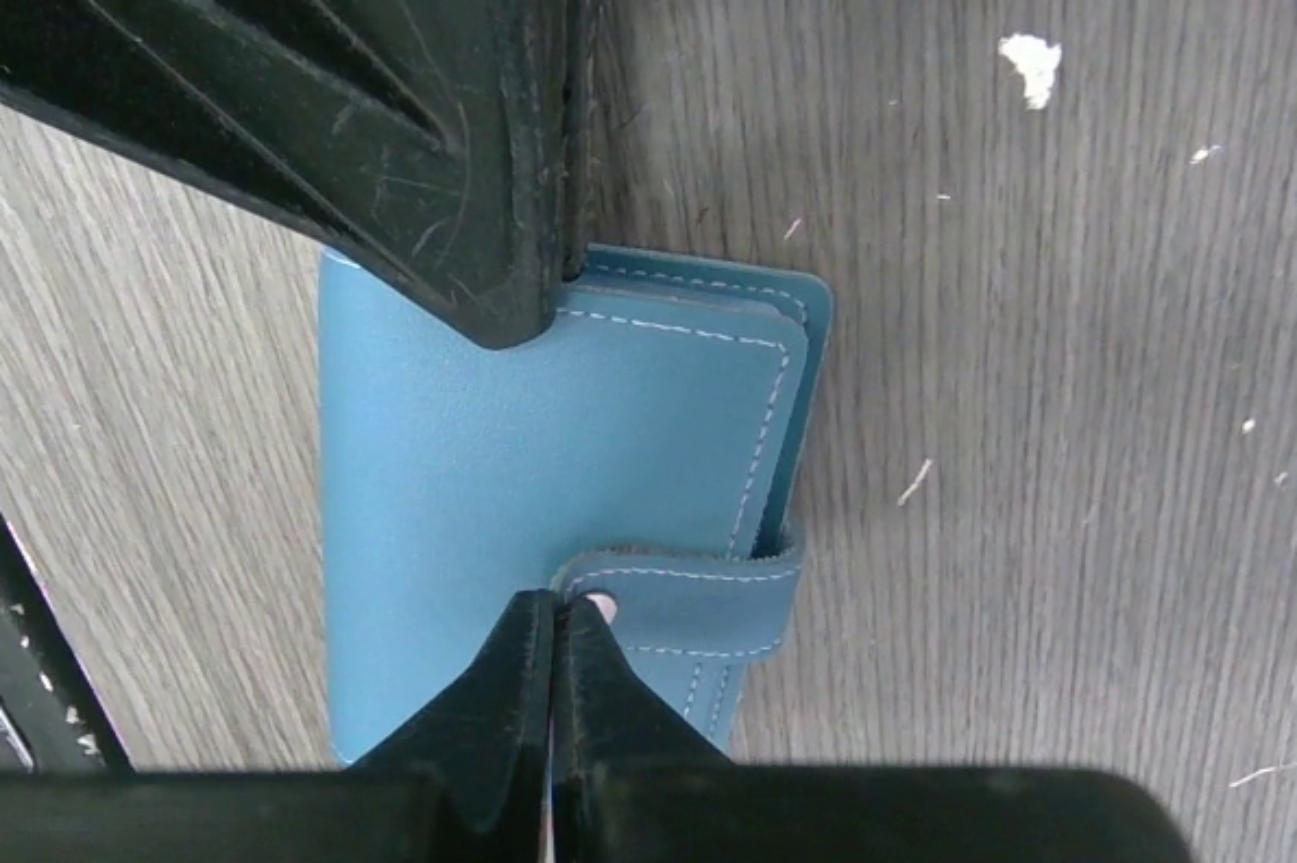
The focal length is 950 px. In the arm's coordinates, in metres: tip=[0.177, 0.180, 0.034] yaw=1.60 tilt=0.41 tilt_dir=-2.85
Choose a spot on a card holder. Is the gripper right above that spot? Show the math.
Card holder: pixel (570, 460)
Going straight down, the gripper lands at: (567, 531)
Offset right in the image ≈ 0.003 m
Offset up in the image ≈ 0.025 m
Image right, in the arm's axes = (cos(yaw), sin(yaw)) = (cos(1.60), sin(1.60)) = (-0.029, 1.000)
Image up, in the arm's axes = (-sin(yaw), cos(yaw)) = (-1.000, -0.029)
Move = offset right × image right + offset up × image up = 0.003 × (-0.029, 1.000) + 0.025 × (-1.000, -0.029) = (-0.025, 0.002) m
Goal = tip + move = (0.177, 0.180) + (-0.025, 0.002) = (0.152, 0.182) m
Length of the move = √((-0.025)² + 0.002²) = 0.025 m
Lined up (within 0.02 m)? 0.025 ≥ 0.02, so no
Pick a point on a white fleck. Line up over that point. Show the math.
White fleck: pixel (1025, 51)
Going straight down, the gripper lands at: (567, 531)
Offset right in the image ≈ 0.062 m
Offset up in the image ≈ 0.081 m
Image right, in the arm's axes = (cos(yaw), sin(yaw)) = (cos(1.60), sin(1.60)) = (-0.029, 1.000)
Image up, in the arm's axes = (-sin(yaw), cos(yaw)) = (-1.000, -0.029)
Move = offset right × image right + offset up × image up = 0.062 × (-0.029, 1.000) + 0.081 × (-1.000, -0.029) = (-0.083, 0.060) m
Goal = tip + move = (0.177, 0.180) + (-0.083, 0.060) = (0.094, 0.240) m
Length of the move = √((-0.083)² + 0.060²) = 0.102 m
Lined up before the move (within 0.02 m)? 0.102 ≥ 0.02, so no
